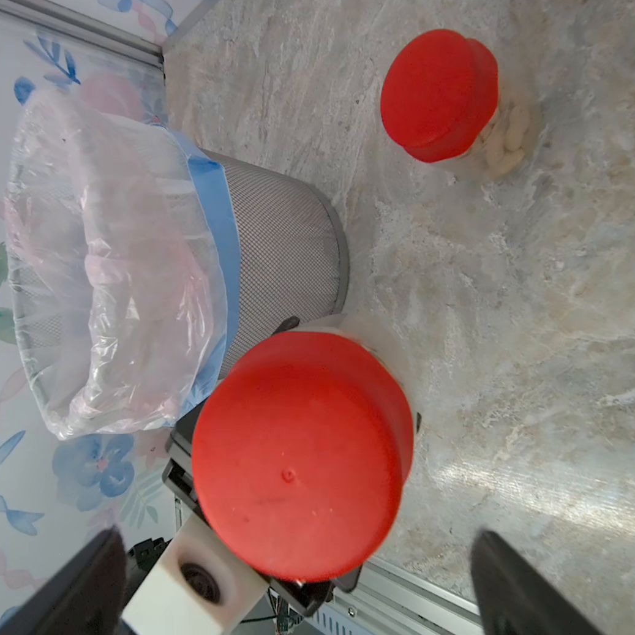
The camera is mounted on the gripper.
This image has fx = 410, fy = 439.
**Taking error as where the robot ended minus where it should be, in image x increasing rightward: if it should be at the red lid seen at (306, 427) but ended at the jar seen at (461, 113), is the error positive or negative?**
Positive

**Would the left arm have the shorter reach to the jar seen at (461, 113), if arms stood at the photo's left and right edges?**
No

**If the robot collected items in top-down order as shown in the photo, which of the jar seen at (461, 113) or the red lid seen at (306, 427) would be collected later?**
The red lid

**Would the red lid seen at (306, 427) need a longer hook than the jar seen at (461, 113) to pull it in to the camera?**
No

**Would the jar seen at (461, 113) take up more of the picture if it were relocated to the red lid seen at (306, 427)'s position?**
Yes

